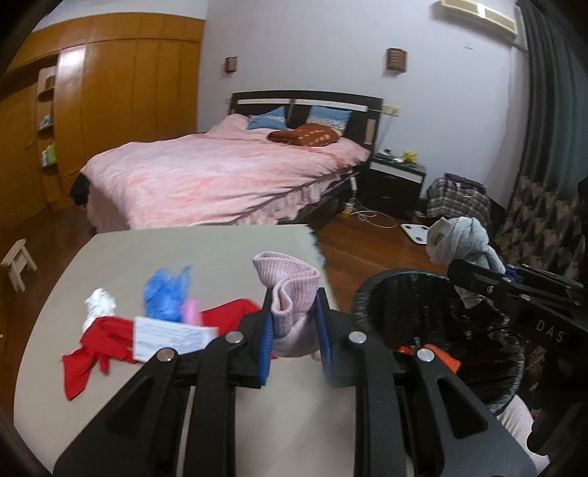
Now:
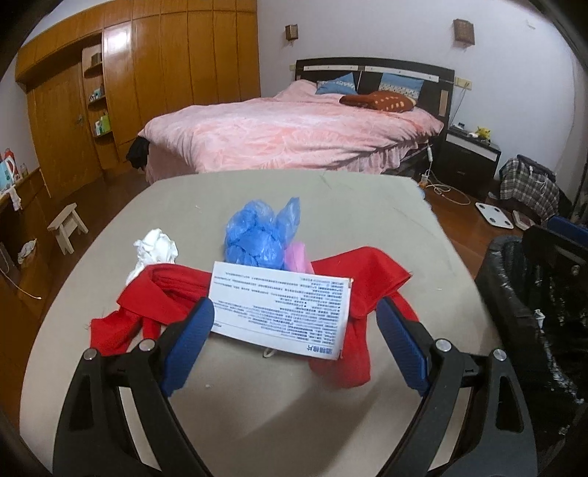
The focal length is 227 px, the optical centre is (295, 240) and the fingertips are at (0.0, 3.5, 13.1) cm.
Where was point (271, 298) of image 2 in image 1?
[167, 339]
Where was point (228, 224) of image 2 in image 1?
[145, 287]
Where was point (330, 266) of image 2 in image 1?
[214, 315]
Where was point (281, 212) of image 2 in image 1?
[178, 278]
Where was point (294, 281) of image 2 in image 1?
[178, 329]
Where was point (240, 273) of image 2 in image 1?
[150, 324]
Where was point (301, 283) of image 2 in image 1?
[182, 330]
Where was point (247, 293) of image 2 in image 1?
[154, 336]
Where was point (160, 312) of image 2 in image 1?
[108, 349]
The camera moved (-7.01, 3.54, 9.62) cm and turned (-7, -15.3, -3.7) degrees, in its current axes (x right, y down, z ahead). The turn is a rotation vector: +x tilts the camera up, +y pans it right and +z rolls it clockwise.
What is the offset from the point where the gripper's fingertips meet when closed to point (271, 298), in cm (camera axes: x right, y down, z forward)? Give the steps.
Match in image 1: (167, 339)
Lens distortion: too large to triangulate
Estimated depth ≈ 14.6 cm
Right of the camera = (x − centre x) × depth ÷ focal length = (271 − 295) × 14.6 ÷ 227 = -1.5 cm
Down from the camera = (y − centre y) × depth ÷ focal length = (298 − 240) × 14.6 ÷ 227 = 3.7 cm
From the fingertips = (right, down, depth) − fingertips = (-1.5, 3.7, 14.6) − (0.0, 3.5, 13.1) = (-1.5, 0.2, 1.5) cm
Between the fingers? maybe
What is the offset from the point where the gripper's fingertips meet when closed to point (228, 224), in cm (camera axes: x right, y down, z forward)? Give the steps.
Match in image 1: (145, 287)
Lens distortion: too large to triangulate
Estimated depth ≈ 22.6 cm
Right of the camera ≈ -6.9 cm
Down from the camera ≈ -1.6 cm
From the fingertips = (right, down, depth) − fingertips = (-6.9, -1.6, 22.6) − (0.0, 3.5, 13.1) = (-6.9, -5.1, 9.5) cm
Between the fingers? no
